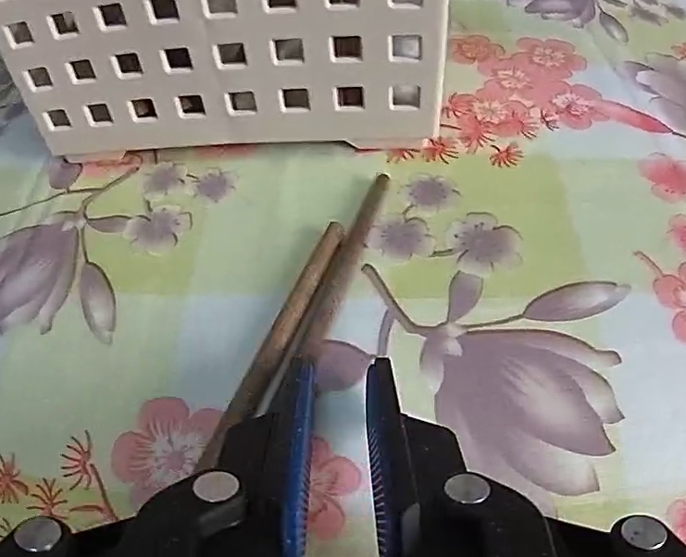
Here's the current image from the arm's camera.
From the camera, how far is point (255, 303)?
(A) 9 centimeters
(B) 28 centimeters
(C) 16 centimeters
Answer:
(C)
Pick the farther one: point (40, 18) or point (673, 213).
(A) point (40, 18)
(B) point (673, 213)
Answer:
(B)
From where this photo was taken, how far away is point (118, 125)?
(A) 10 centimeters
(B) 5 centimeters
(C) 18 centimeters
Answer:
(C)
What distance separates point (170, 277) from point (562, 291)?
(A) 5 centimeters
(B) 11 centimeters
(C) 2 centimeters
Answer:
(B)
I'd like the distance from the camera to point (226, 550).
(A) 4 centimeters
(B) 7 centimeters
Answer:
(B)
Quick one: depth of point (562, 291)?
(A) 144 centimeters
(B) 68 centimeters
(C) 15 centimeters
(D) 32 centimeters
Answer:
(C)
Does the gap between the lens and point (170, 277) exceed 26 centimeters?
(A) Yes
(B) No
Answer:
(B)
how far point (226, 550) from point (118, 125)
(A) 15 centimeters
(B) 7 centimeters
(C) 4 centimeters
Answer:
(A)
